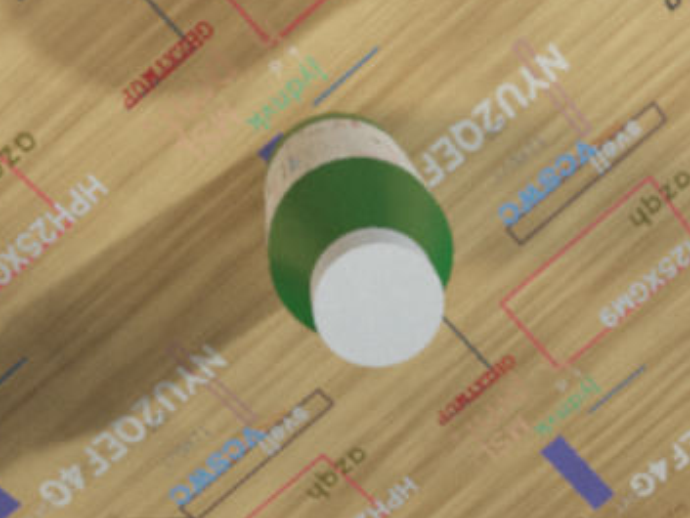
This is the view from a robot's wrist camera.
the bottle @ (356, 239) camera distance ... 0.230 m
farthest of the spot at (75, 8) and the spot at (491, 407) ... the spot at (491, 407)
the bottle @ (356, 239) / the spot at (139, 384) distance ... 0.160 m
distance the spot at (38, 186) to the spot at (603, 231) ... 0.195 m
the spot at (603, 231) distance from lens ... 0.360 m
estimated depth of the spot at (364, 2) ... 0.330 m
